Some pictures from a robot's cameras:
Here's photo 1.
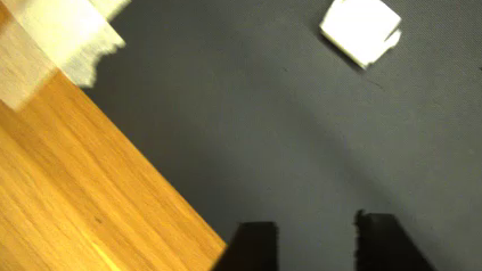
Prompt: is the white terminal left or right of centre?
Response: right

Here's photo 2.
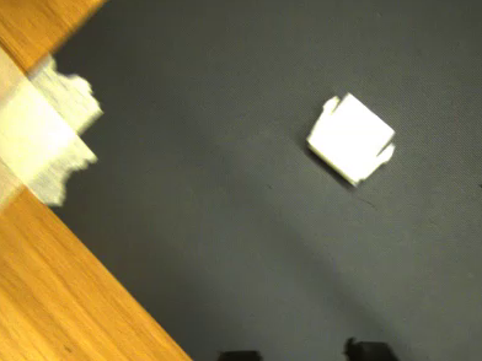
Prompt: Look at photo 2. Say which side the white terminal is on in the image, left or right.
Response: right

